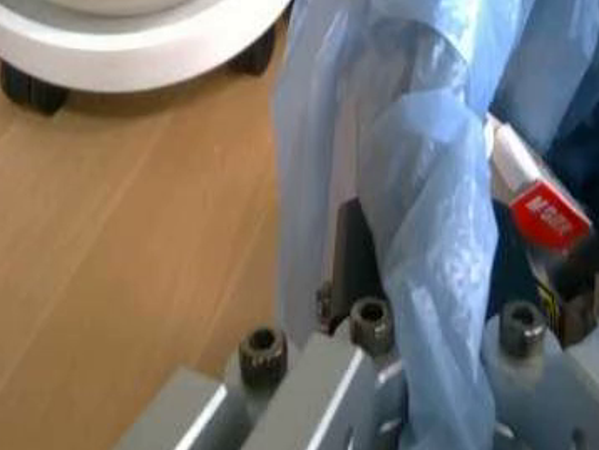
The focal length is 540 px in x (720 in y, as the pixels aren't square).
Input: The point at (15, 114) or the point at (52, 337), farther from camera? Reply in plain English.
Output: From the camera's viewpoint, the farther of the point at (15, 114) and the point at (52, 337) is the point at (15, 114).
Input: At what distance from the camera does the point at (121, 296) appear? (in cm) Reply in plain English.
Output: Relative to the camera, the point at (121, 296) sits at a depth of 54.0 cm.
Input: What depth would a depth sensor at the camera report for the point at (56, 166)? (in cm) Reply in plain English.
Output: From the lens, the point at (56, 166) is about 59.7 cm away.
Input: I'd like the distance from the camera to the point at (230, 295). (in cm) Reply in plain English.
Output: The point at (230, 295) is at a depth of 53.8 cm.
Input: what is distance of the point at (97, 176) to the camera
(in cm) Reply in plain English.
Output: The camera is separated from the point at (97, 176) by 59.1 cm.
Input: Give me the range from the camera to the point at (243, 143). (in cm) Reply in plain English.
Output: The distance between the lens and the point at (243, 143) is 60.7 cm.
